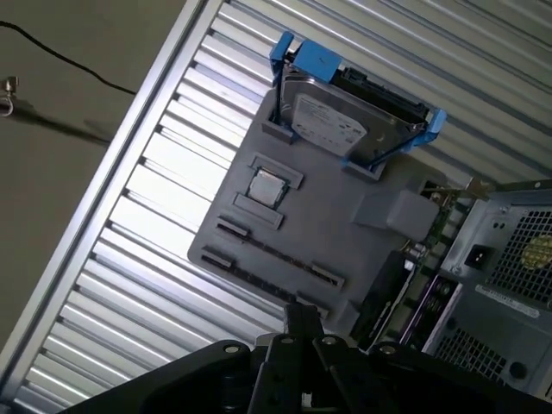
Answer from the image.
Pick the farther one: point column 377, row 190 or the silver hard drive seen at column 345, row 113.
Point column 377, row 190.
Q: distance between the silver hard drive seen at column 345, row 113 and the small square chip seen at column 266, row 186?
~0.138 m.
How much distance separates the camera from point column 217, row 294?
~0.373 m.
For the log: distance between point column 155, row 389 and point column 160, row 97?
~0.344 m.
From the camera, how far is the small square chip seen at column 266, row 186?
~0.357 m.
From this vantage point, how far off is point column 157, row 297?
~0.374 m.
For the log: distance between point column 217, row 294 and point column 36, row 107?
~1.148 m.
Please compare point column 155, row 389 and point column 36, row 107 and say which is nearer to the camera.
Point column 155, row 389.
